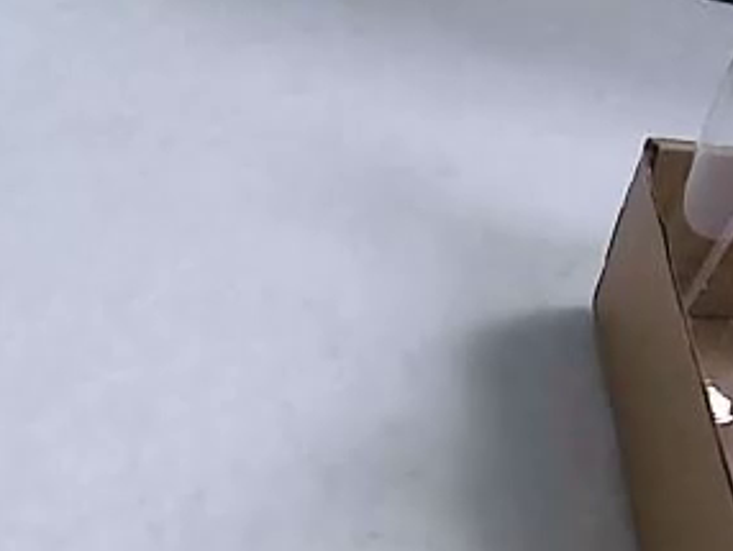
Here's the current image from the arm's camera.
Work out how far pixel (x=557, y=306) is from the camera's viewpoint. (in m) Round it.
Pixel (x=557, y=306) sits about 0.30 m away.
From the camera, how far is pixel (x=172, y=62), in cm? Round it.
Roughly 36 cm.
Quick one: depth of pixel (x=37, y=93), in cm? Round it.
Roughly 34 cm.
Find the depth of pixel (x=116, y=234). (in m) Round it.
That's 0.30 m.
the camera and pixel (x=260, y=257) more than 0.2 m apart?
yep
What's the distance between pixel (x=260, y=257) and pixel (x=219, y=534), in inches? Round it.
Just about 3 in.
